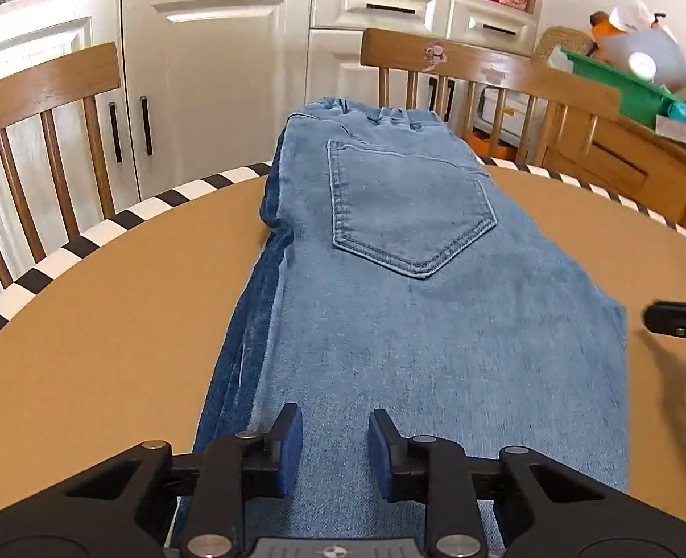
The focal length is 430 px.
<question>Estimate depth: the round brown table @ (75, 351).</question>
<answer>17.3 centimetres</answer>
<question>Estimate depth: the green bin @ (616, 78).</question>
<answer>70.2 centimetres</answer>
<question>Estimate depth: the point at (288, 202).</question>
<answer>26.0 centimetres</answer>
